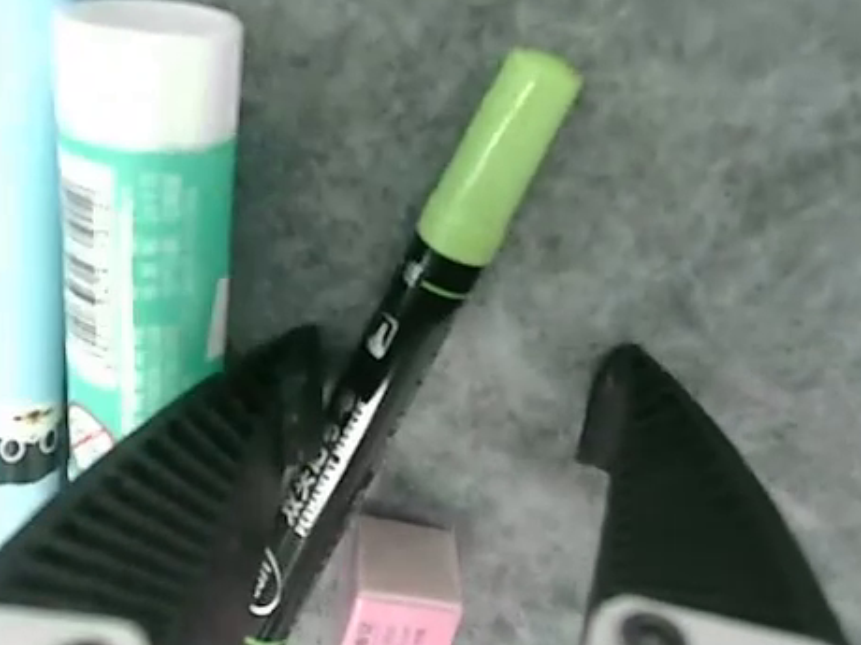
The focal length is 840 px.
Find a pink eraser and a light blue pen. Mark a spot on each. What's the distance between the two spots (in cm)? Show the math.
Pink eraser: pixel (390, 597), depth ≈ 11.5 cm
Light blue pen: pixel (15, 148), depth ≈ 9.5 cm
Gap across the image ≈ 7.3 cm
Depth gap = 11.5 - 9.5 = 2.0 cm
Distance = √(gap across the image² + depth gap²) = √(7.3² + 2.0²) = 7.6 cm
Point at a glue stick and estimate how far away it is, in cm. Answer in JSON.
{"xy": [139, 204], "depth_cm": 9.0}
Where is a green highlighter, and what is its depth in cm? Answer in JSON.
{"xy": [483, 174], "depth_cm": 9.7}
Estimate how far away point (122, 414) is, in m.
0.102
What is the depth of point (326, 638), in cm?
13.7
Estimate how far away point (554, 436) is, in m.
0.118
